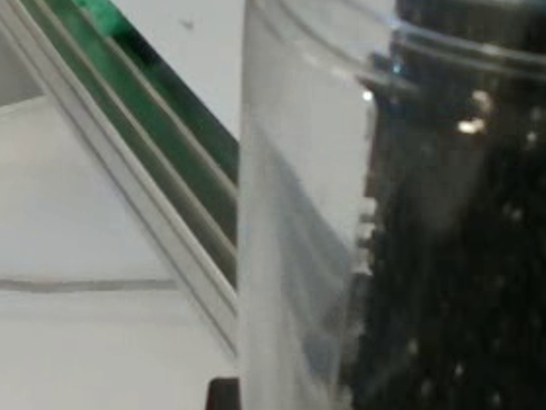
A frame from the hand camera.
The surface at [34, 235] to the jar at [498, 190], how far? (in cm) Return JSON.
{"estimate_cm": 75.9}
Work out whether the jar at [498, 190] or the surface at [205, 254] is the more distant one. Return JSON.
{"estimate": "surface at [205, 254]"}
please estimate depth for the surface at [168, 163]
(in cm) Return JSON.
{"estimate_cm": 80.7}
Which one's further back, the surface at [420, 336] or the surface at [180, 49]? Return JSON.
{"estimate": "surface at [180, 49]"}
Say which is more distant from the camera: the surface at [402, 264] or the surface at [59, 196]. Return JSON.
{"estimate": "surface at [59, 196]"}
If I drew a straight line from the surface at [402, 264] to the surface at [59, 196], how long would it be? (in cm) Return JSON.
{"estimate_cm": 78.0}
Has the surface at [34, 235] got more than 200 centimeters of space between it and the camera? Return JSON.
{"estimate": false}
